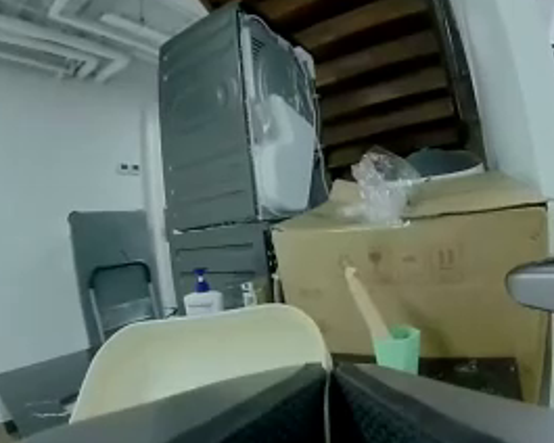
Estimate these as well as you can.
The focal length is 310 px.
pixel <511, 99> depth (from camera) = 67.5 centimetres
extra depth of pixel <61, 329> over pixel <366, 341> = 143.6 centimetres
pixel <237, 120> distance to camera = 105.2 centimetres
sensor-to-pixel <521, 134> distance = 64.4 centimetres
